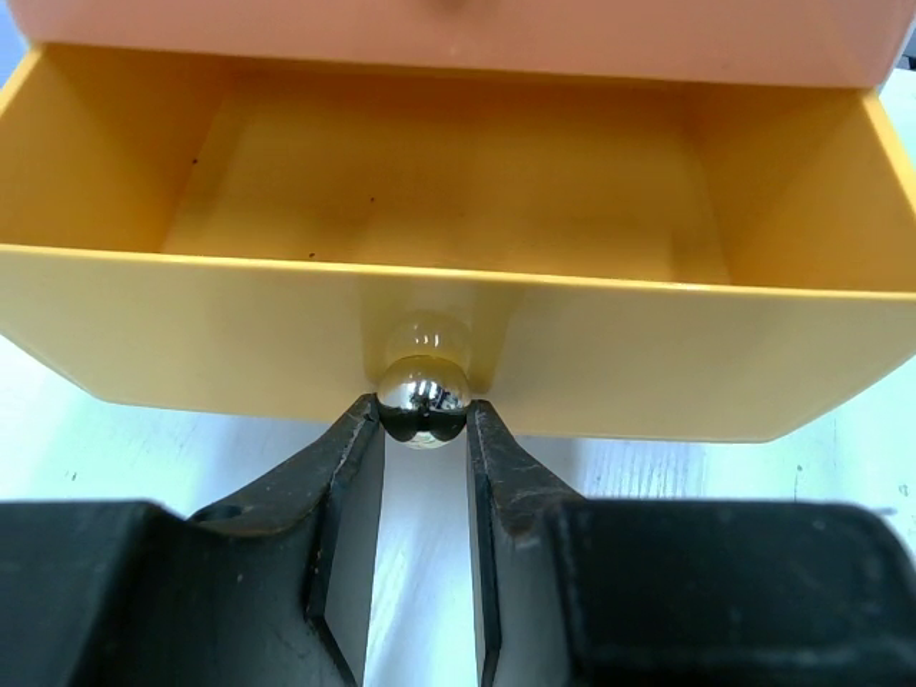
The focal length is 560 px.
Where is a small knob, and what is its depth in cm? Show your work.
Position in the image: (424, 390)
Endpoints: (378, 401), (470, 401)
Apparent size = 470 - 378 = 92 px
True size: about 2.2 cm
Distance from the camera = focal length * true size / apparent size = 560 * 2.2 / 92 = 13.4 cm
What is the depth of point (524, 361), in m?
0.131
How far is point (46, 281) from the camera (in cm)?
11.9
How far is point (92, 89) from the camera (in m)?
0.161
